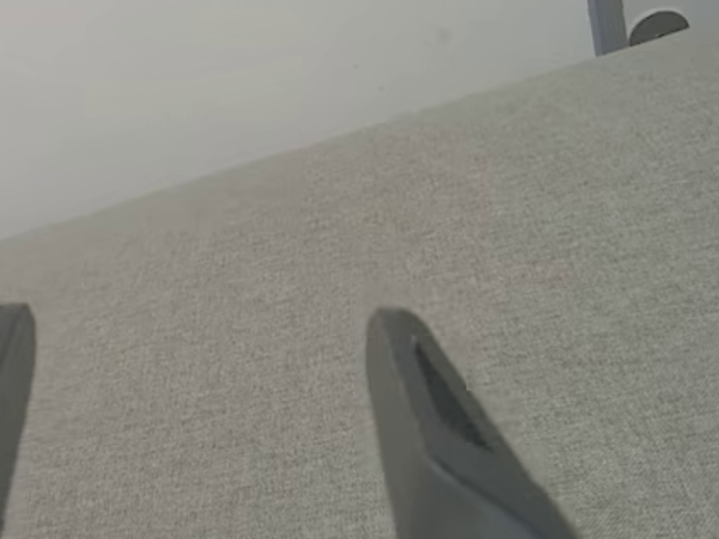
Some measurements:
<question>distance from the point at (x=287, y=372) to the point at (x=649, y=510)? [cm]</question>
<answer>About 11.4cm</answer>
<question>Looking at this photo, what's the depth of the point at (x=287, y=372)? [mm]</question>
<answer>About 288mm</answer>
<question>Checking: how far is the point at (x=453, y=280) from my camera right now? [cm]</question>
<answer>About 30.4cm</answer>
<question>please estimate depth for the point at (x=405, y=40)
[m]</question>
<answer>About 0.609m</answer>
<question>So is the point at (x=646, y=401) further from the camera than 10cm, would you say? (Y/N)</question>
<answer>Y</answer>
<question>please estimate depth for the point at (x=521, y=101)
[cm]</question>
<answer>About 40.6cm</answer>
